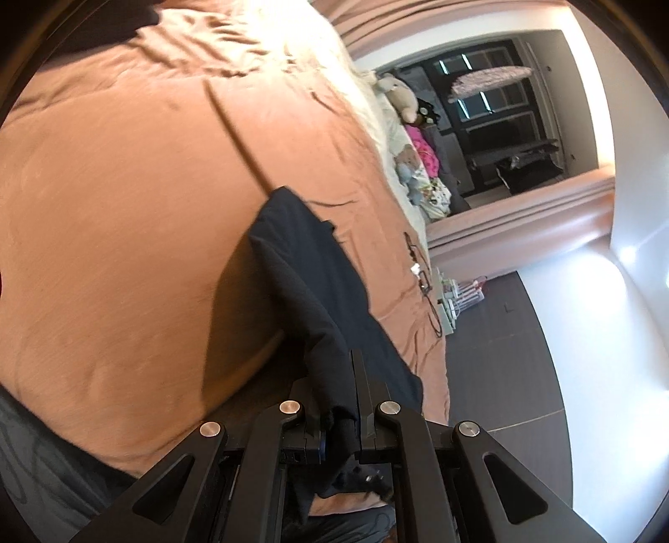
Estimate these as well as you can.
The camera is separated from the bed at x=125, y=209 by 132 mm.
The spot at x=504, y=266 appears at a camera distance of 1808 mm.
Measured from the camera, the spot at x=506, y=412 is 1265 mm away.
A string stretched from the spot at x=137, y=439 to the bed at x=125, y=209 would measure 153 mm.
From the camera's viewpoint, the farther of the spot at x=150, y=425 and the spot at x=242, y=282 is the spot at x=242, y=282.
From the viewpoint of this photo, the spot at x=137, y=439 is 102 mm away.
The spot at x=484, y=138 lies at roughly 1951 mm from the camera.
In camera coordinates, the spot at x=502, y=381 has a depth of 1423 mm.
